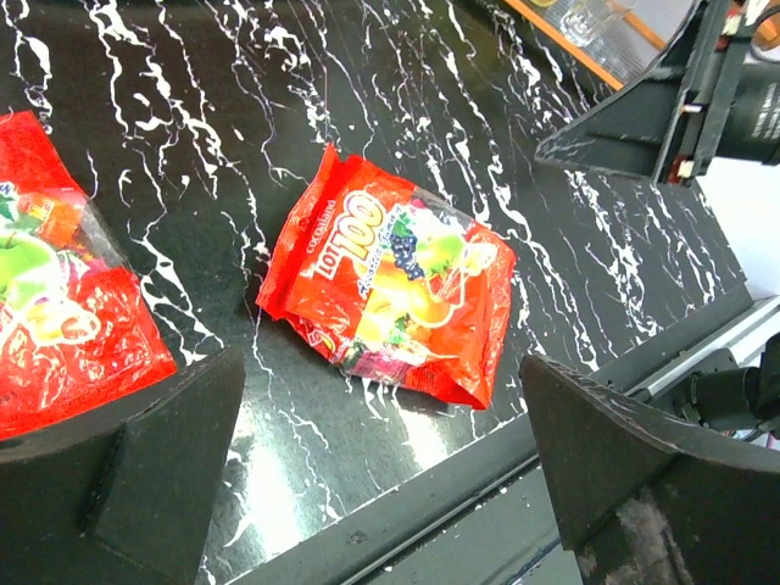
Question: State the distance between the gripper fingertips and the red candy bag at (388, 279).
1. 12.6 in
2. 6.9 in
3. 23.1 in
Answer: 2. 6.9 in

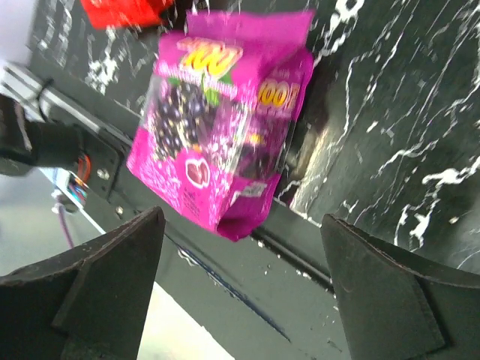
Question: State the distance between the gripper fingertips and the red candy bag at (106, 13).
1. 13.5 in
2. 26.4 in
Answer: 1. 13.5 in

